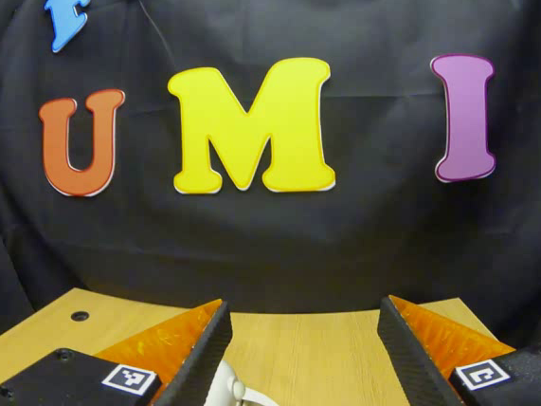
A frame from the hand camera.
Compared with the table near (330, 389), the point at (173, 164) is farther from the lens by 0.199m.
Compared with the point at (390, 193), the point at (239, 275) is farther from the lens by 0.083m.
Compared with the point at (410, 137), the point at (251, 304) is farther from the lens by 0.132m.
